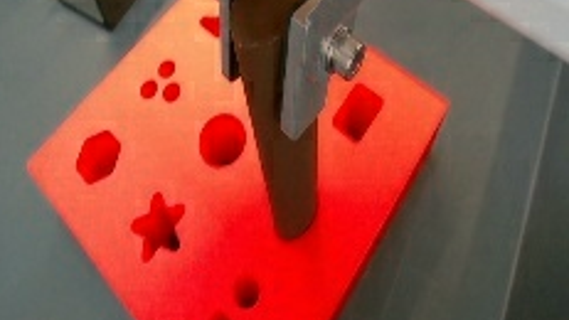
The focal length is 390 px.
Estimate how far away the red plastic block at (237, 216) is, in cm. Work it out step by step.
Actual span ≈ 23.2 cm
Opposite edges: (70, 121), (352, 282)
Span in pixels = √((352 − 70)² + (282 − 121)²) = 325 px
Distance from the camera = focal length × actual span / span in pixels = 390 × 23.2 / 325 = 27.8 cm
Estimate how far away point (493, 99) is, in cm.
33.6
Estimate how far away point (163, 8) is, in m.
0.42
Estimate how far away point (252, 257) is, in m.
0.25
